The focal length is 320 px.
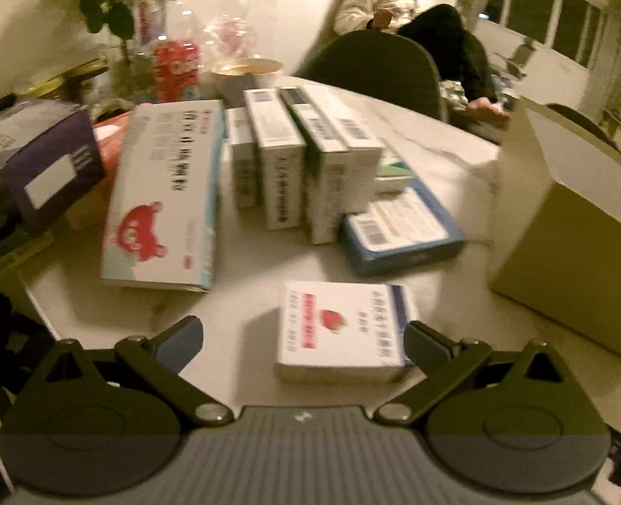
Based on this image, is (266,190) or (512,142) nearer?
(266,190)

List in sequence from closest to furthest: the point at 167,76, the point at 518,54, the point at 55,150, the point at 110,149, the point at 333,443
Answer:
the point at 333,443
the point at 55,150
the point at 110,149
the point at 167,76
the point at 518,54

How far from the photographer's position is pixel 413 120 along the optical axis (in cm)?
47.3

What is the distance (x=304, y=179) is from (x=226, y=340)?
13.3 centimetres

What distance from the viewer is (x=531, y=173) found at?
0.207 meters

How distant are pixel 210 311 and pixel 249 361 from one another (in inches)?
1.87

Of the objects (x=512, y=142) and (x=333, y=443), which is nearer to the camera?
(x=333, y=443)

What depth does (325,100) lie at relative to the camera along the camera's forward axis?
0.882ft

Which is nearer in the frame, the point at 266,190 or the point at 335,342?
the point at 335,342

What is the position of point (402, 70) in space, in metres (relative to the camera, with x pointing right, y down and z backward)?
(0.259, -0.504, -0.746)

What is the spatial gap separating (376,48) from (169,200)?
0.841m

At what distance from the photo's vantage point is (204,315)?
0.679 feet

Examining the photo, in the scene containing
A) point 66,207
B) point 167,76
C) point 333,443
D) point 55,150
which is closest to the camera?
point 333,443

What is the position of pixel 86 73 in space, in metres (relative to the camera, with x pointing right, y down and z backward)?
(-0.347, -0.279, -0.336)

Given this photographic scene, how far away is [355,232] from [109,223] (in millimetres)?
181

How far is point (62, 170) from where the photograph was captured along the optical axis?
0.163 metres

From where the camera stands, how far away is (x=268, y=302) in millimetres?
220

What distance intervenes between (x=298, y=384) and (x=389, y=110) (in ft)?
1.542

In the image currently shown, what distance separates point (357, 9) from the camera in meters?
0.867

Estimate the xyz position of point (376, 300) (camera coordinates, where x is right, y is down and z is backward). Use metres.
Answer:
(0.041, 0.030, -0.195)

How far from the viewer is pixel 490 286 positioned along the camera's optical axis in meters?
0.240

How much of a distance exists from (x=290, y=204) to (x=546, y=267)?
0.215m

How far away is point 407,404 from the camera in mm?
66
